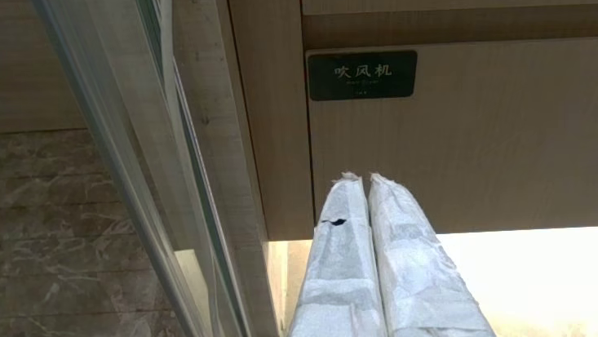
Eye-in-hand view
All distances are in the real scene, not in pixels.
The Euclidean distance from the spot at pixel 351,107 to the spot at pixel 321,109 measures 3.0 cm.
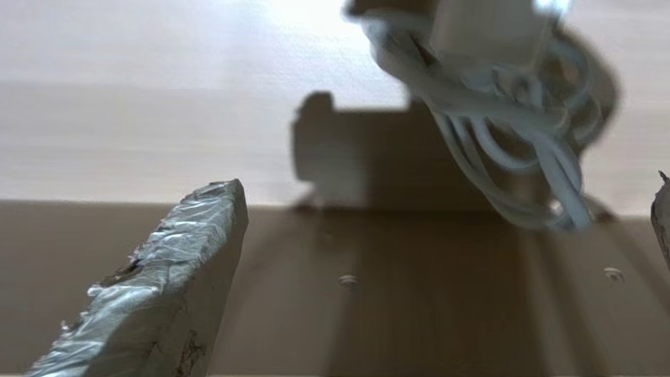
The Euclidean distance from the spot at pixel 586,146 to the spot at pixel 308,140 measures 13.0 cm.
